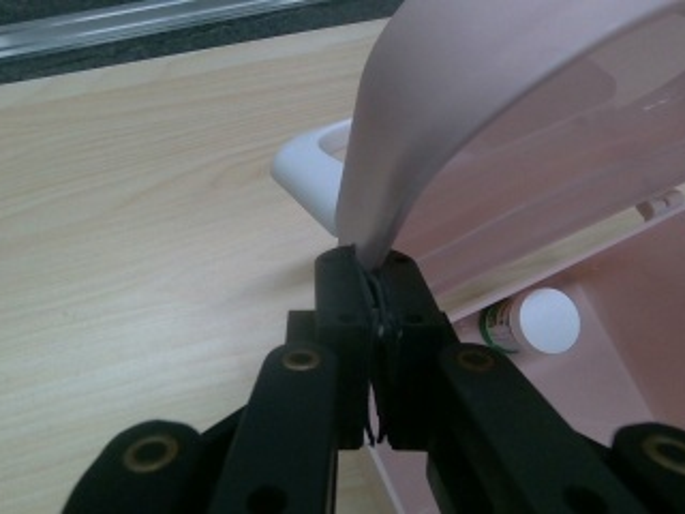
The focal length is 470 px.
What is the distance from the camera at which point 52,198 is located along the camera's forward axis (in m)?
0.313

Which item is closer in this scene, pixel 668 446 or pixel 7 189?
pixel 668 446

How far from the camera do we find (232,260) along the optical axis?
12.76 inches

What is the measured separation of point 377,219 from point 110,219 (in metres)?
0.283

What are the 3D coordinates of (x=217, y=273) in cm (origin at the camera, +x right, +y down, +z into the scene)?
(-8.8, 1.1, 32.0)

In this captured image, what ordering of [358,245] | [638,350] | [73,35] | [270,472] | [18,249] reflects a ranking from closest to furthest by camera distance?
[270,472]
[358,245]
[18,249]
[638,350]
[73,35]

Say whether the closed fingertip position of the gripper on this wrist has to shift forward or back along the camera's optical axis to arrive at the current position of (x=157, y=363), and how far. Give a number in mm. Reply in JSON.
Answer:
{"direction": "forward", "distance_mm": 186}

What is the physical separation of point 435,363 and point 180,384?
26.2cm

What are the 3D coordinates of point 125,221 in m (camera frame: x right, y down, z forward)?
(-0.153, -0.025, 0.318)

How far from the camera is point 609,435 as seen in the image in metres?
0.337

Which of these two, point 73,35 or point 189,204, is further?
point 73,35

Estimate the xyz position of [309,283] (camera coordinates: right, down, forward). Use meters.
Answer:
(-0.024, 0.019, 0.329)

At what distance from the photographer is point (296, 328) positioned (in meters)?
0.088

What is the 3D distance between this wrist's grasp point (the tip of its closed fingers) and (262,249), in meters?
0.224

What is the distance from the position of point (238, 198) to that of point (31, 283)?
5.92 inches

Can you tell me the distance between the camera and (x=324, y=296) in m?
0.088

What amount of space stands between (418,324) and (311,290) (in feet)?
0.826

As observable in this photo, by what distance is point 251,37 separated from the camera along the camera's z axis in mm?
1096

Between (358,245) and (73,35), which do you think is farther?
(73,35)

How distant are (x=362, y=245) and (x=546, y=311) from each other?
0.736 feet

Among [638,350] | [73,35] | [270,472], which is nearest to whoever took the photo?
[270,472]

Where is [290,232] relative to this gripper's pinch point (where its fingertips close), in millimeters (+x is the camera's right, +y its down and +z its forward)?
(-42, -25, 222)

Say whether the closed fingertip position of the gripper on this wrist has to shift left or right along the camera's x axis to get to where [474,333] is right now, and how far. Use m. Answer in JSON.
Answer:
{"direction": "right", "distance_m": 0.090}

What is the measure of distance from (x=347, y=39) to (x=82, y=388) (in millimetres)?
326

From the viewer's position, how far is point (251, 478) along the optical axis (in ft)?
0.169

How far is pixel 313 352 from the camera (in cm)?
7.5

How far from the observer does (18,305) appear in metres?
0.294
